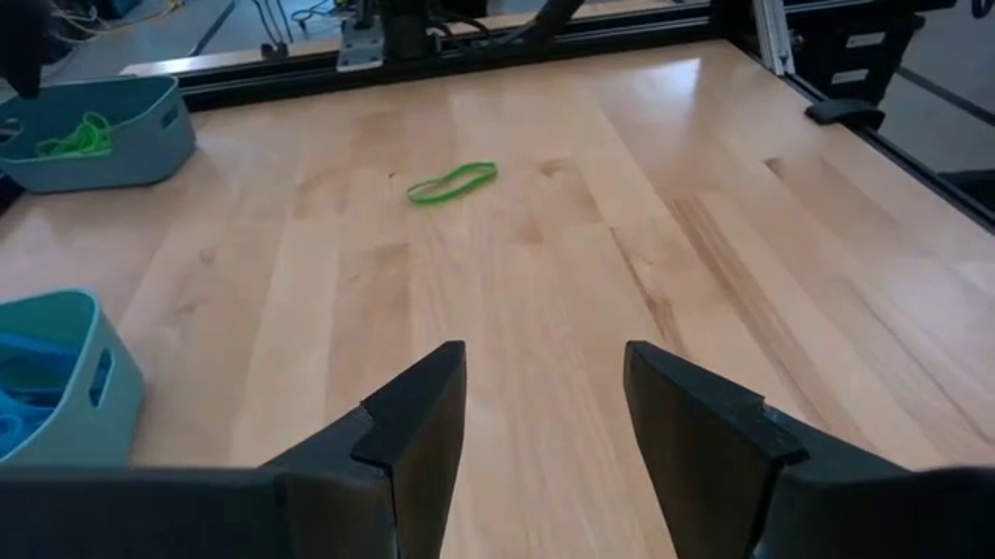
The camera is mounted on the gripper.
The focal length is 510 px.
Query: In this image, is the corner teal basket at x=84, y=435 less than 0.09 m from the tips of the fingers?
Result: no
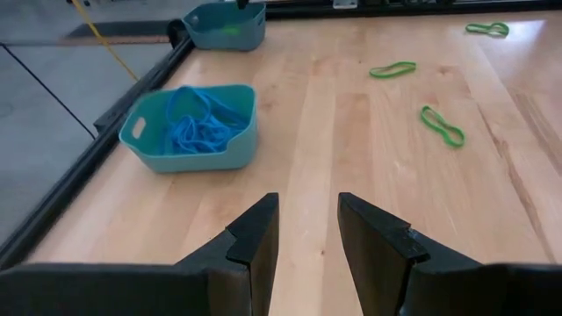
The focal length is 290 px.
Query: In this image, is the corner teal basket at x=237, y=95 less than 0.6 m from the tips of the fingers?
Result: yes
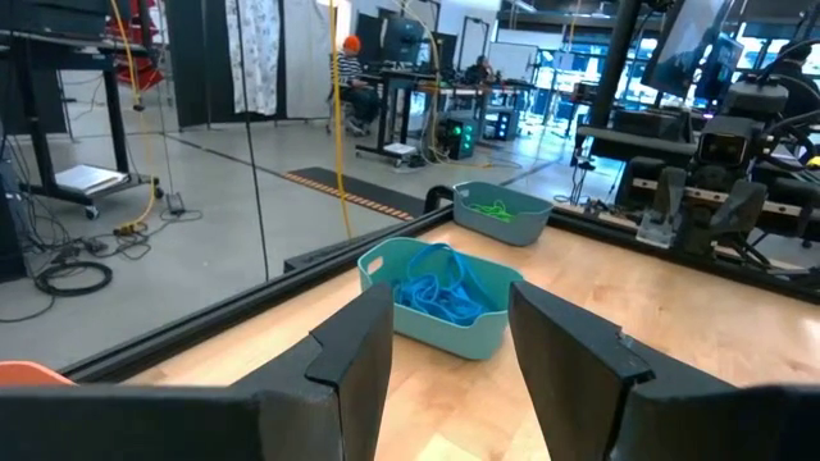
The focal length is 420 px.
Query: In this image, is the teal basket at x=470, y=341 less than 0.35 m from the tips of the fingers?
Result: yes
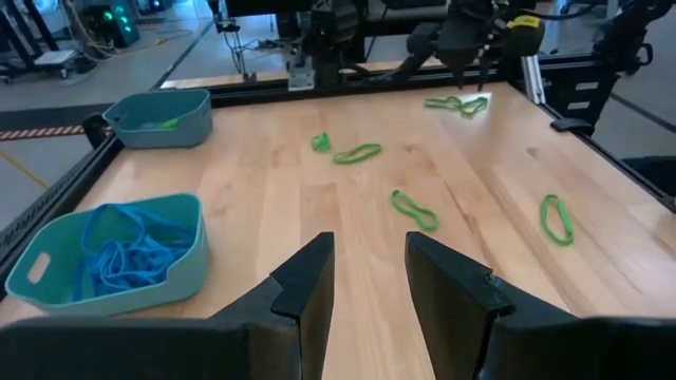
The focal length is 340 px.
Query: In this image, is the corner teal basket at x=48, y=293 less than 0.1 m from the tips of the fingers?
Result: no
